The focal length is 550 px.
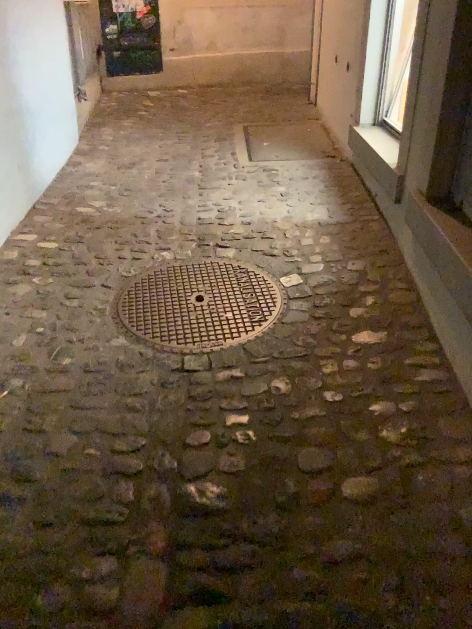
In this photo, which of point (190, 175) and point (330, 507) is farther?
point (190, 175)

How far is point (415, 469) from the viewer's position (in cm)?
148

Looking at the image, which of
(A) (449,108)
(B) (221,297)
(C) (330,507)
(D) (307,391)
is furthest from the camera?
(B) (221,297)

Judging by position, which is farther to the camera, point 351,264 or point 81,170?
point 81,170

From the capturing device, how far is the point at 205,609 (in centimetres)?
120

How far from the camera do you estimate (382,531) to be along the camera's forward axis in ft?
4.37

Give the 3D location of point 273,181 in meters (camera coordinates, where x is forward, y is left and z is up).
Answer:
(3.40, -0.23, 0.83)

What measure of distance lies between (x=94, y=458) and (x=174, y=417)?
10.9 inches

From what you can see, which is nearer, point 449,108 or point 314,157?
point 449,108

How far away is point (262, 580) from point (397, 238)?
179 cm

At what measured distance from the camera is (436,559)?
126cm

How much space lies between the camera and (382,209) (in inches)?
110

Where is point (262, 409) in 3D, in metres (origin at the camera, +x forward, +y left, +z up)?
(1.73, -0.08, -0.30)

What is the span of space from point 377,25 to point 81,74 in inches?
97.4

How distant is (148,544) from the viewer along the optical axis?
1.34 metres

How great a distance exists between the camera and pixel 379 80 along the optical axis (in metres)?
3.19

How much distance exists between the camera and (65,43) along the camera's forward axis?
3663mm

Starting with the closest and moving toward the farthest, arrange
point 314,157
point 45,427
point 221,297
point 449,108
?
point 45,427
point 449,108
point 221,297
point 314,157

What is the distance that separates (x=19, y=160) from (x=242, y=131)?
6.71ft

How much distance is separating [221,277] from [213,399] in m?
0.80

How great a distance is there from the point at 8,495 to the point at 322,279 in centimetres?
148

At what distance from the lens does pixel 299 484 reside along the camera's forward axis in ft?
4.81

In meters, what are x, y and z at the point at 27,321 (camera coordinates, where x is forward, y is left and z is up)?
(2.13, 0.82, -0.03)
